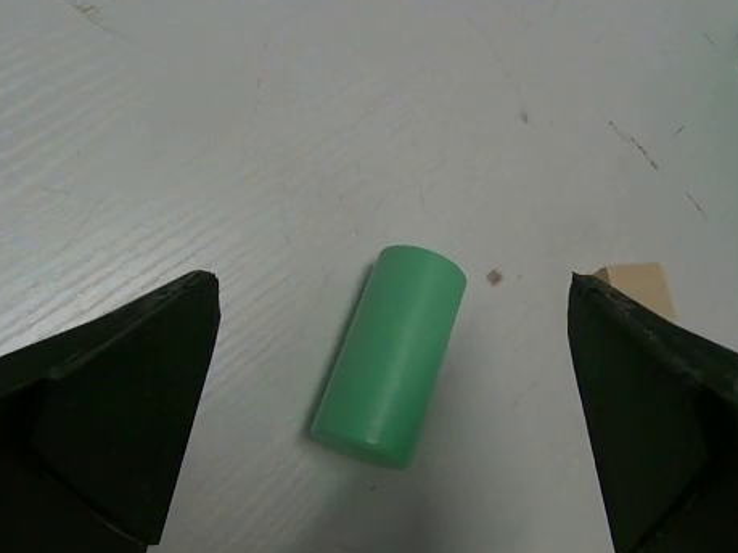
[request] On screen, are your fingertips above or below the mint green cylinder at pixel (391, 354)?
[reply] above
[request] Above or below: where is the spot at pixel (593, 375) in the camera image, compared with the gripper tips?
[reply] below
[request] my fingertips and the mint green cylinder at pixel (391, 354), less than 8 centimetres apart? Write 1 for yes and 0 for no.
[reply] 1
